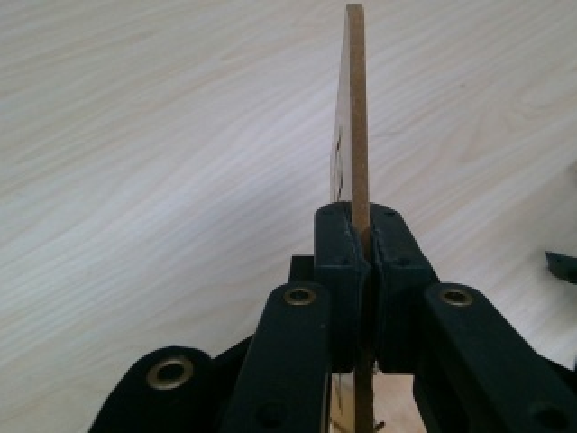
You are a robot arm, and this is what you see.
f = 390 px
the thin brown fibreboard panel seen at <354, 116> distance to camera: 97 millimeters
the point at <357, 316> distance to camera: 81 millimeters
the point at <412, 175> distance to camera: 310 millimeters
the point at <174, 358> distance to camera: 64 millimeters
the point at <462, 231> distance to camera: 295 millimeters
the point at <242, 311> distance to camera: 273 millimeters
